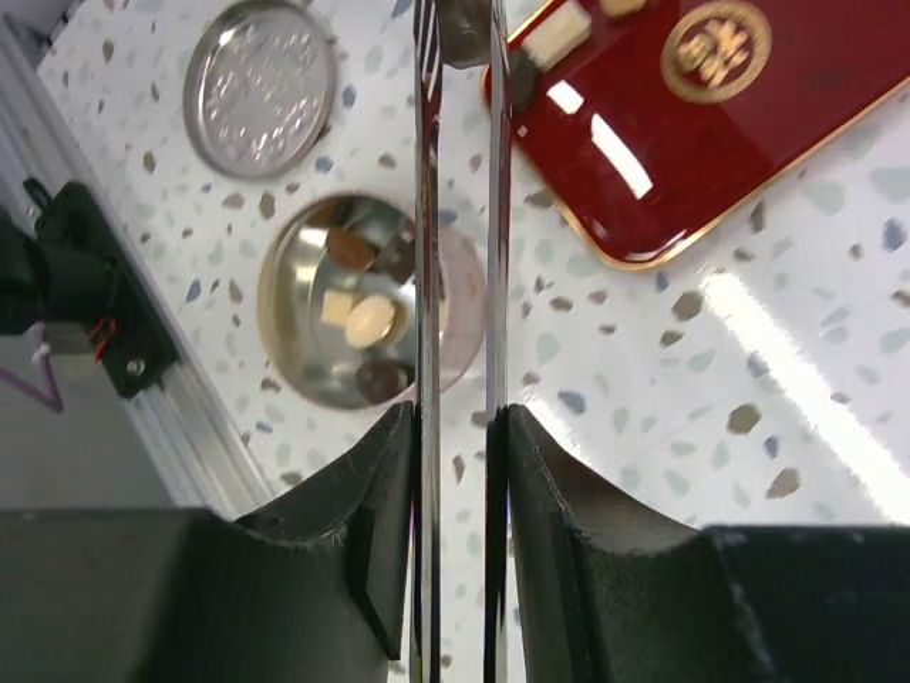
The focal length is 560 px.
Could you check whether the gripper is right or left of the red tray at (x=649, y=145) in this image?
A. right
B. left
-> B. left
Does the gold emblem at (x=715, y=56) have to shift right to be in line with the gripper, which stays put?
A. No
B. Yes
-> A. No
